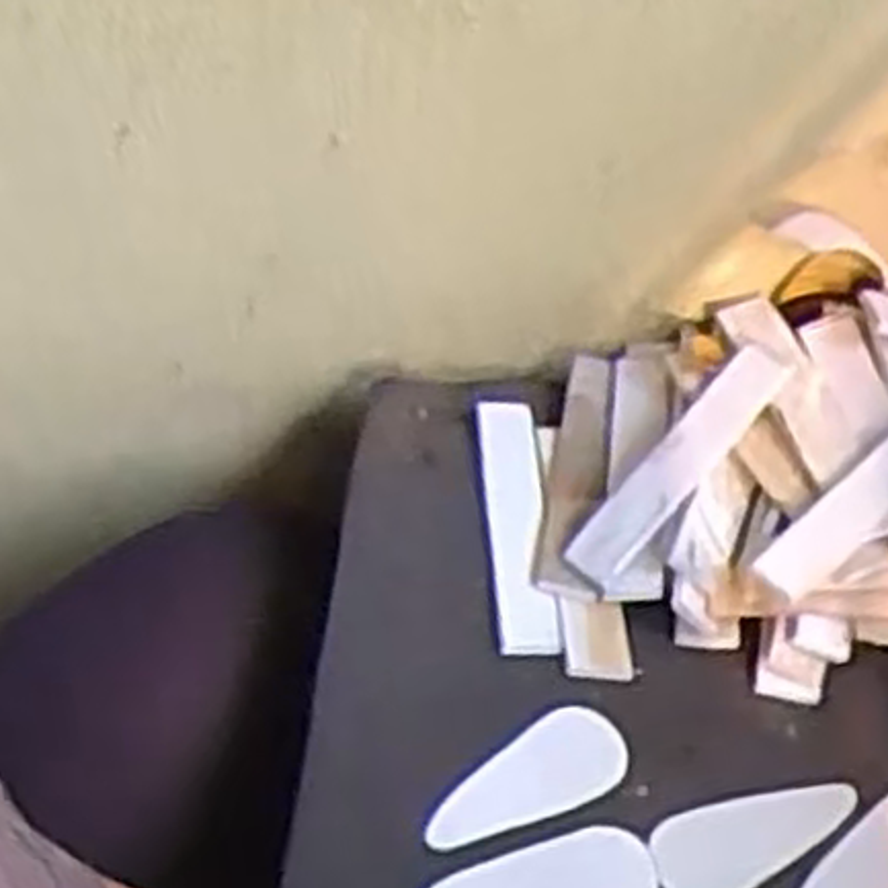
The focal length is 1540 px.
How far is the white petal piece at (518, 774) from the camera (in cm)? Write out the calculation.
Endpoints: (423, 834), (623, 735)
Physical size ≈ 7.1 cm
Size in pixels = √((623 - 423)² + (834 - 735)²) = 223 px
Distance = focal length × physical size / size in pixels = 1540 × 7.1 / 223 = 49.0 cm
